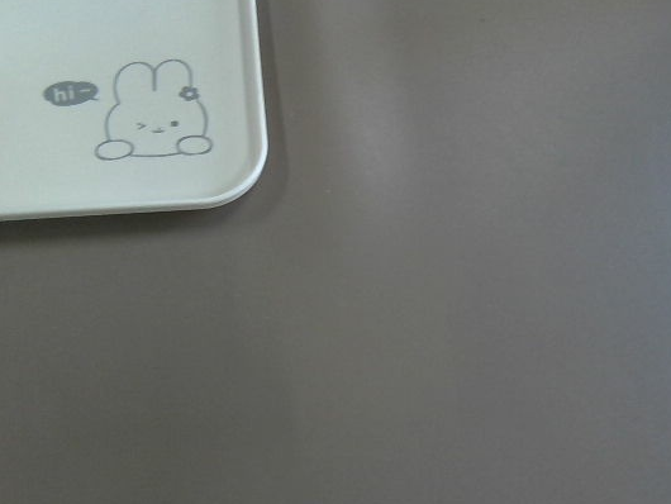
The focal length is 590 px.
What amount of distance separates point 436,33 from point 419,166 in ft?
0.302

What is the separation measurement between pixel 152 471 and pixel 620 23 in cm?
36.5

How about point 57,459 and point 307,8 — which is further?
point 307,8

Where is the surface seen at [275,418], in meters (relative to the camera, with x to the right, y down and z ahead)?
(-0.027, 0.076, 0.267)

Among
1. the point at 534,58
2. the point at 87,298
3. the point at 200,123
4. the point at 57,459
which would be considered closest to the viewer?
the point at 57,459

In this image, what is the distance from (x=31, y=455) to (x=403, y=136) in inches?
9.42

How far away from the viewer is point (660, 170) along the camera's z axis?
32.4cm

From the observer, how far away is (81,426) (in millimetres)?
262

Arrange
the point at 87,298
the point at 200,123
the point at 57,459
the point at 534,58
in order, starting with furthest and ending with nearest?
the point at 534,58, the point at 200,123, the point at 87,298, the point at 57,459

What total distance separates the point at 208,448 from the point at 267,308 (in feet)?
0.228

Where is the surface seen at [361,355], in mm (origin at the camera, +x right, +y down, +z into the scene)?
(12, 49, 279)

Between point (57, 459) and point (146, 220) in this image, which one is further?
point (146, 220)

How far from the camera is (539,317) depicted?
290mm

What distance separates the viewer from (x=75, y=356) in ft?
0.897

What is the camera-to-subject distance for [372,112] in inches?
13.04

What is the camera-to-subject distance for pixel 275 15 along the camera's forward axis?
0.353 metres

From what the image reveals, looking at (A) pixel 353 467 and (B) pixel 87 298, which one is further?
(B) pixel 87 298

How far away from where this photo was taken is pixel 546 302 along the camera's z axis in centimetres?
29.3

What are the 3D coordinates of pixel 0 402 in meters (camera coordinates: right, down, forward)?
(-0.151, 0.068, 0.264)

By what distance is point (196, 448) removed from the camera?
0.854 ft

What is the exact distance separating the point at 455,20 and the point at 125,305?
251mm

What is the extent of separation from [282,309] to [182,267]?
54mm

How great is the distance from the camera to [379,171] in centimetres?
31.7
